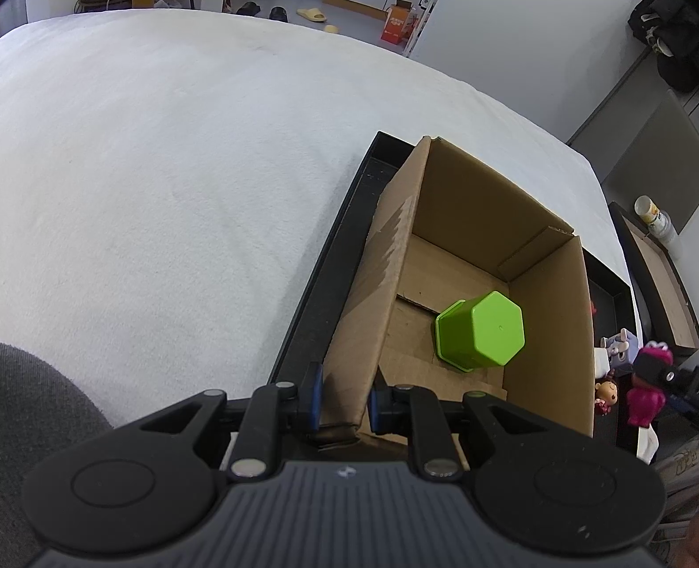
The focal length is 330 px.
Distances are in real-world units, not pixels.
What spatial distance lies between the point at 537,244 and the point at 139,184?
1.100 feet

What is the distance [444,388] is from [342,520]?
180mm

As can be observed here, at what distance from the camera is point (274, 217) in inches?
9.95

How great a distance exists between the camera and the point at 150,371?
0.17 meters

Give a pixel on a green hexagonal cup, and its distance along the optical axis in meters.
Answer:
[482, 336], 0.192 meters

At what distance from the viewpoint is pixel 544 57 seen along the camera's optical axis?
979mm

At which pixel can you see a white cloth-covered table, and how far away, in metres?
(172, 196), 0.236 metres

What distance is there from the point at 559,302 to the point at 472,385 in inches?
3.55

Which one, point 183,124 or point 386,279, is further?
point 183,124

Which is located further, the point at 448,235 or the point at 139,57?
the point at 139,57

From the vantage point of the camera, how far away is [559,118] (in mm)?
1180

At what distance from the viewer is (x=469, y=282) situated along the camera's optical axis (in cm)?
26.3

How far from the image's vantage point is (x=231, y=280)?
21.7 cm

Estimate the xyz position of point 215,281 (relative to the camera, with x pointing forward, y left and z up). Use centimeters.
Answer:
(21.3, 9.2, 0.2)

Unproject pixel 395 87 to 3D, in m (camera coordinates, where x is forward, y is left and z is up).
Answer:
(0.430, -0.069, 0.296)

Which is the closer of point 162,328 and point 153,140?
point 162,328

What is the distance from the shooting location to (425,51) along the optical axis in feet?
3.88

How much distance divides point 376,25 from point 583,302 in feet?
7.46

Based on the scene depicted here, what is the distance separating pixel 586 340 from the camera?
17.3 centimetres
